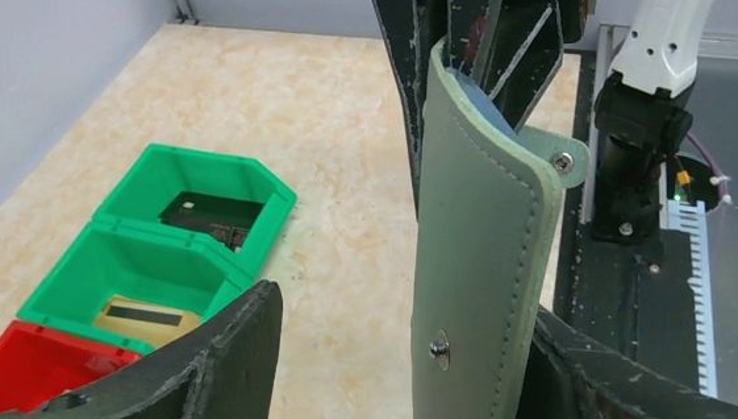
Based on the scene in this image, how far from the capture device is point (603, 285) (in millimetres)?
566

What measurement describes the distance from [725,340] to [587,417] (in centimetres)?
53.9

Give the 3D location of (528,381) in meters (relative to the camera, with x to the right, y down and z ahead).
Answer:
(0.029, 0.032, 0.103)

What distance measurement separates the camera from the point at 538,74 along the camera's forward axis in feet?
0.626

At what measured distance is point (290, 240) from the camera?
2.155 feet

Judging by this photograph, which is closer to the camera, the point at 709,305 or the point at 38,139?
the point at 709,305

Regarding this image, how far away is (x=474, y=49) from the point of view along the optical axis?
0.501 feet

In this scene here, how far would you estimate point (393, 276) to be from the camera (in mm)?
609

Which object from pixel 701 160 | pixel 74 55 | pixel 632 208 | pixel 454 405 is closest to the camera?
pixel 454 405

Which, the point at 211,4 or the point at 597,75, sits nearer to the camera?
the point at 597,75

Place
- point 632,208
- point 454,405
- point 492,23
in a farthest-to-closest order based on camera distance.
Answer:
point 632,208, point 492,23, point 454,405

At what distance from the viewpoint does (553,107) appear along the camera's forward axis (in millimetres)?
753

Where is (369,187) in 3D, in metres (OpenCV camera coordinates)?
(0.000, -0.026, 0.697)

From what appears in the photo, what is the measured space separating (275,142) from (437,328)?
0.674m

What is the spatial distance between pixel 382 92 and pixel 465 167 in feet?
2.398

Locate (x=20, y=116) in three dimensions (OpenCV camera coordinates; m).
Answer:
(-0.476, -0.126, 0.787)

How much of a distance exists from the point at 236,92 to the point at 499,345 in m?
0.817

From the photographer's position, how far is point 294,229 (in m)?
0.666

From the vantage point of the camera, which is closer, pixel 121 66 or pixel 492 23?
pixel 492 23

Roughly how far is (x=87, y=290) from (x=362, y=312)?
291mm

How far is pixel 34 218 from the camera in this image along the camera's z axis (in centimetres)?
73.3

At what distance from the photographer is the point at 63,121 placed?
2.793ft

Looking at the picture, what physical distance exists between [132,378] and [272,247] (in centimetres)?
57.4
